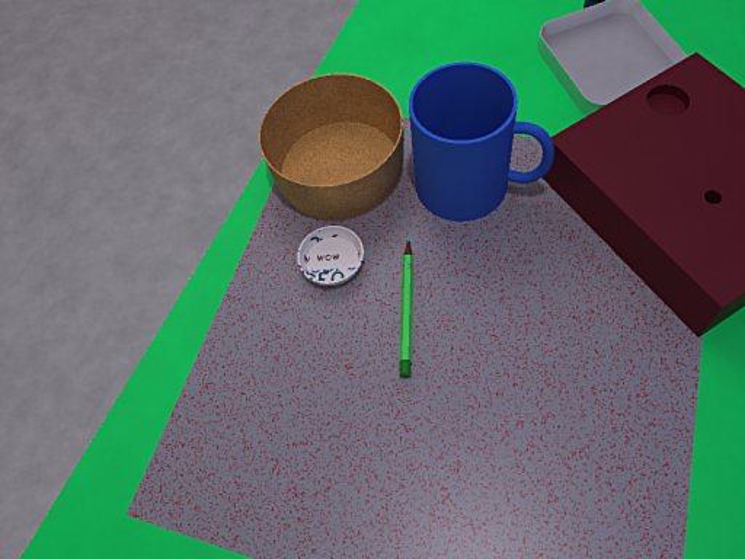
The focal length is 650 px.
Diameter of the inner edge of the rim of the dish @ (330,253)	2.3 inches
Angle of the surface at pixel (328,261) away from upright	90 deg
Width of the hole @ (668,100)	1.5 inches
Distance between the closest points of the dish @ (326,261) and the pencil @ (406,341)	1.4 inches
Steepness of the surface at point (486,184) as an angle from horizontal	90 deg
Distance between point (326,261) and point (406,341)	4.4 inches
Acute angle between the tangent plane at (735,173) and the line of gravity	90 deg
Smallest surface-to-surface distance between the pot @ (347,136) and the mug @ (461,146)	0.4 inches
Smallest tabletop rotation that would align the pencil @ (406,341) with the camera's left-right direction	87 deg
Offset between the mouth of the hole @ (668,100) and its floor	0.5 inches
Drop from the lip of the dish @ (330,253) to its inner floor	0.4 inches
